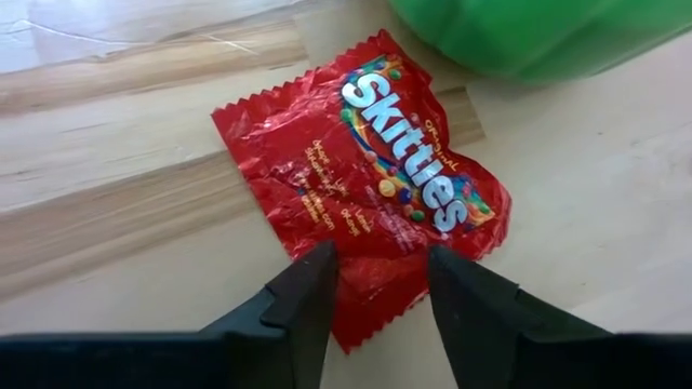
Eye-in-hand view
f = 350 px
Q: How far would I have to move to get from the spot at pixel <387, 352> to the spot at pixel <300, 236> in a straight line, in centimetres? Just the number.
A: 4.1
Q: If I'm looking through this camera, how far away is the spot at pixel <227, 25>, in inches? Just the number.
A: 4.2
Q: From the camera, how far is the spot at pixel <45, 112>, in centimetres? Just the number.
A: 9.6
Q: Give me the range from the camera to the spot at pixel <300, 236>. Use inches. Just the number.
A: 4.0
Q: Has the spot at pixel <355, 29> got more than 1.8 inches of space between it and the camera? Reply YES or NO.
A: YES
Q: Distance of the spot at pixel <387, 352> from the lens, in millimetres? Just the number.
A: 98
